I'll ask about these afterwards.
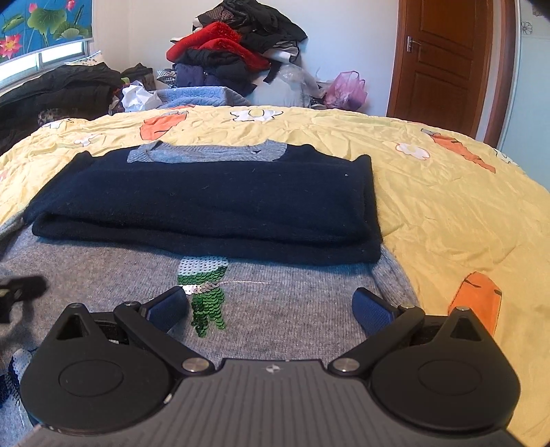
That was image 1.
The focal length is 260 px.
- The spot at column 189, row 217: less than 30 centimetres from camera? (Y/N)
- Y
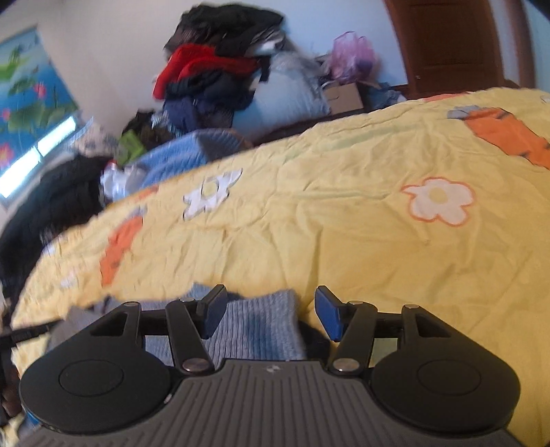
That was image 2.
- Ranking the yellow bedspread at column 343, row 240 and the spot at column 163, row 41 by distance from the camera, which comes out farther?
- The spot at column 163, row 41
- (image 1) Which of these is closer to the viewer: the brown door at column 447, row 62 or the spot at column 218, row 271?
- The spot at column 218, row 271
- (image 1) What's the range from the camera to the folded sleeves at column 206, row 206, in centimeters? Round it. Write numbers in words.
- Twenty centimetres
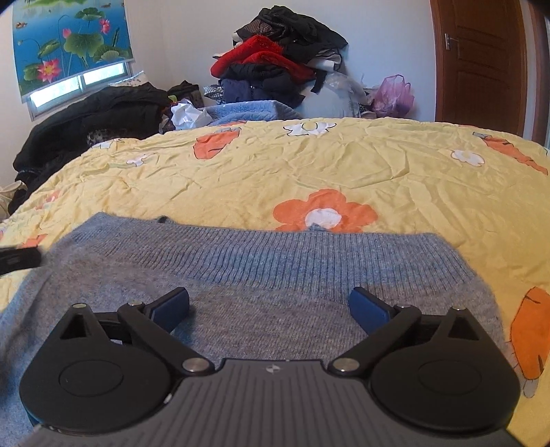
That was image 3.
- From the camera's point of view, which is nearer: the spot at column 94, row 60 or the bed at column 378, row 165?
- The bed at column 378, row 165
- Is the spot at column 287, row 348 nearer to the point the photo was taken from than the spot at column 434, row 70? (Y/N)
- Y
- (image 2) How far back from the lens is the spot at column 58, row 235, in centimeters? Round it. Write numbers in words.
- Fifty-seven centimetres
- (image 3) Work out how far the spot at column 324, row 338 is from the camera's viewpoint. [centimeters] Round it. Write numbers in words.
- Eleven centimetres
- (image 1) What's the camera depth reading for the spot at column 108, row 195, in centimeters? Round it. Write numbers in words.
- Twenty centimetres
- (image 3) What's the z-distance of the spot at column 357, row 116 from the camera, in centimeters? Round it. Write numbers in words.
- One hundred fifty-eight centimetres
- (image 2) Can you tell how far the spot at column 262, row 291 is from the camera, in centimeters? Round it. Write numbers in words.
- Nineteen centimetres
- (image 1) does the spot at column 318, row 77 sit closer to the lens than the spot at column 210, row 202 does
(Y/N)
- N
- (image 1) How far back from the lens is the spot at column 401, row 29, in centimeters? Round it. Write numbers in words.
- One hundred thirty-eight centimetres
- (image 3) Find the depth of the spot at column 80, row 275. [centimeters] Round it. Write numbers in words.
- Sixteen centimetres
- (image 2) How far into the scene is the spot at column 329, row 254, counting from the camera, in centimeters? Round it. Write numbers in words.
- Nineteen centimetres
